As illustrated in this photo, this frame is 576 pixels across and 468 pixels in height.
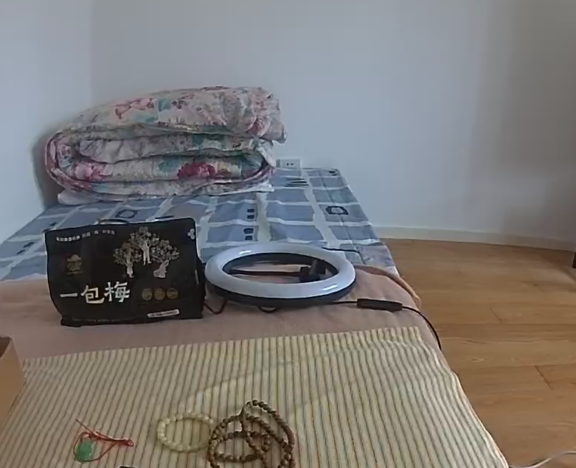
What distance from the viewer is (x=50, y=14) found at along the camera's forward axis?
1.27m

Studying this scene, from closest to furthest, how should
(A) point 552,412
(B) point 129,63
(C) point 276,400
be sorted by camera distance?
(C) point 276,400, (A) point 552,412, (B) point 129,63

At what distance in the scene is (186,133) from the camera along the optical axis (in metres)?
1.32

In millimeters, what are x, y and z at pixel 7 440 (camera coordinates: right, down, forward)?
(-322, 204, 397)

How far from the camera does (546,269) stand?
1738mm

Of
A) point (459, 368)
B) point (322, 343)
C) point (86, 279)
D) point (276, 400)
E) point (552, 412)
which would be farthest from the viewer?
point (459, 368)

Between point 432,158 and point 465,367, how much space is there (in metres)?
1.04

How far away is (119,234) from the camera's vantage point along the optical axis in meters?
0.62

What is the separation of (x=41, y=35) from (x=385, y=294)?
1348 mm

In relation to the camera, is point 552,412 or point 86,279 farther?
point 552,412

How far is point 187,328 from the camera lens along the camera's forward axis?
0.63 m

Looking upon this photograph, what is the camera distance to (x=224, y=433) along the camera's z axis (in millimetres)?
426

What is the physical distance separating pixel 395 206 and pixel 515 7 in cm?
107.6

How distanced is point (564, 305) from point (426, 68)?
1.08 m

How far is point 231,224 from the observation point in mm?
1119

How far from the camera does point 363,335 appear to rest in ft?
1.96

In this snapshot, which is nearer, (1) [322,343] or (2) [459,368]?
(1) [322,343]

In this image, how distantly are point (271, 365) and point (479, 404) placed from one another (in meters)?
0.66

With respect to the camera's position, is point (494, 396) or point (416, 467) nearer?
point (416, 467)

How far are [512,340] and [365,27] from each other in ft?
4.25

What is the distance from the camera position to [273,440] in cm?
41.8

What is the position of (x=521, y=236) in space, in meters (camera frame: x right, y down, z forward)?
(1.105, -0.032, 1.977)

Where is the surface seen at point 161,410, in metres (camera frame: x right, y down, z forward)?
(-0.142, 0.186, 0.456)
